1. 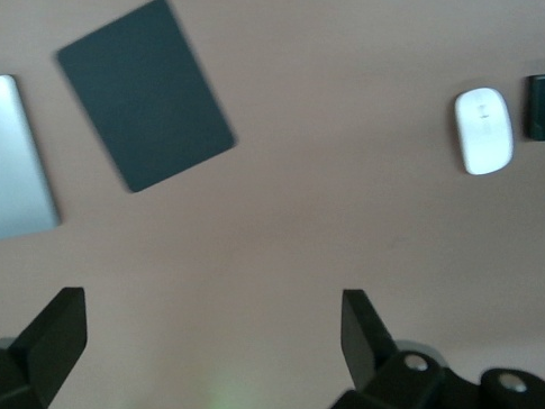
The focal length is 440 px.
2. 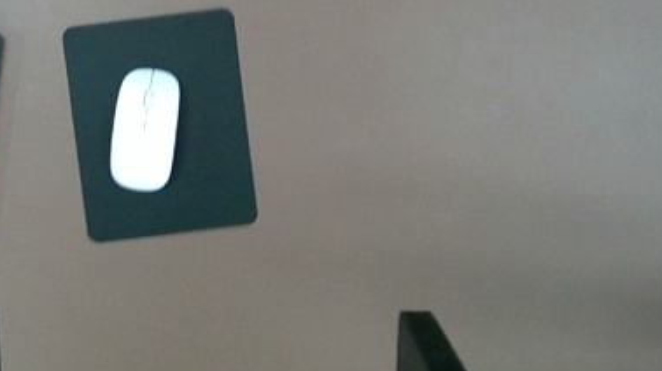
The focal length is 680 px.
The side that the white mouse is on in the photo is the left.
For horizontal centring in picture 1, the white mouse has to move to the left.
